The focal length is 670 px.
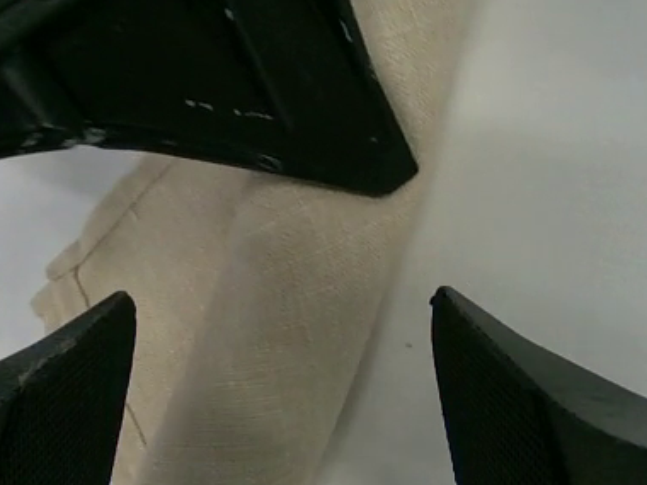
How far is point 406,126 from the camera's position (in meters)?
0.169

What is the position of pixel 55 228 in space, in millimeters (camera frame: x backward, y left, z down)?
(-247, 101, -5)

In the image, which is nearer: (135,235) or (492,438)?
(492,438)

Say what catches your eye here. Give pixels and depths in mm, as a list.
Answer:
- roll [276, 371]: 165 mm

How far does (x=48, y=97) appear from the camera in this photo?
0.363ft

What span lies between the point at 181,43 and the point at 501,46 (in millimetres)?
90

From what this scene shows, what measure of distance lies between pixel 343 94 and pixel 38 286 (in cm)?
16.0

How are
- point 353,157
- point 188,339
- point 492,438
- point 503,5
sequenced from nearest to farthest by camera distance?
1. point 492,438
2. point 353,157
3. point 503,5
4. point 188,339

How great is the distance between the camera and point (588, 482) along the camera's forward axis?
75 mm

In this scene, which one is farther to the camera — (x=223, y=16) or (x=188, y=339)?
(x=188, y=339)

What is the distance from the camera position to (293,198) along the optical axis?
16.0 centimetres

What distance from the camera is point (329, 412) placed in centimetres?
17.4

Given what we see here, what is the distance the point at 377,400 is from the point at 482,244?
0.165ft

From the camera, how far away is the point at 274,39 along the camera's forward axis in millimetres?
133

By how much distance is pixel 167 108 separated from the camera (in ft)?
0.415

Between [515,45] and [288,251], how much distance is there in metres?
0.079

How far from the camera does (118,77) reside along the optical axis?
0.392ft

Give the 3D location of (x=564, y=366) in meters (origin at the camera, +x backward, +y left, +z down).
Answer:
(-0.104, -0.037, 0.019)
